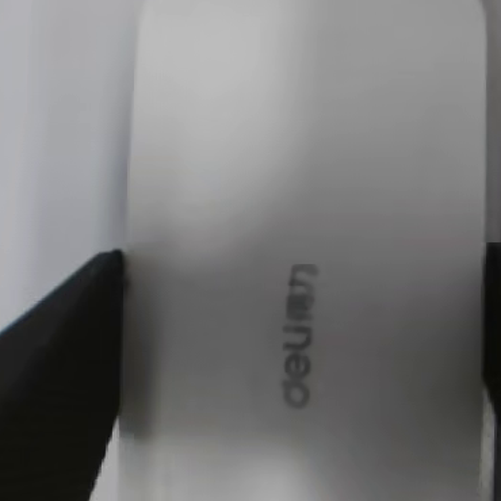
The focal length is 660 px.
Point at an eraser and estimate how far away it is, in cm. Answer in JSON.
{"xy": [309, 164], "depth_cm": 11.0}
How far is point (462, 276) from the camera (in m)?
0.109
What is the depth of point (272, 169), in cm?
11.0
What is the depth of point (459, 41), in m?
0.113
